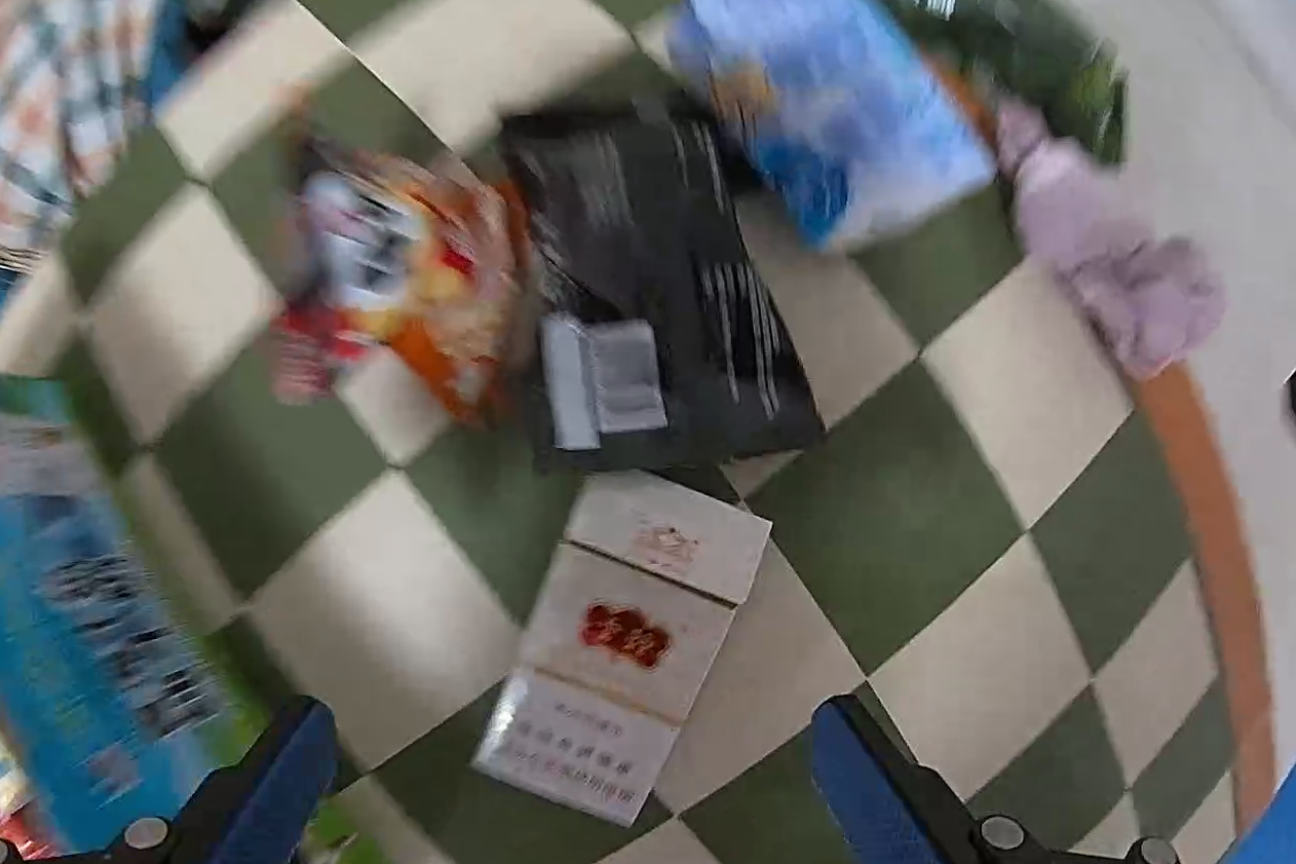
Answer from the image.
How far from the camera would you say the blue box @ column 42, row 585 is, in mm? 153 millimetres.
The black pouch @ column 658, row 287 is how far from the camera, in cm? Maybe 17.3 centimetres.
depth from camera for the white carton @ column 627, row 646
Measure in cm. Looks like 18.7 centimetres.
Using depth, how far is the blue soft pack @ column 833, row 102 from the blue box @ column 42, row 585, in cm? Straight line: 28.4 centimetres.
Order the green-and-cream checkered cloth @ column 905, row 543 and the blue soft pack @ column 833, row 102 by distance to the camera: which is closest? The blue soft pack sits closer.
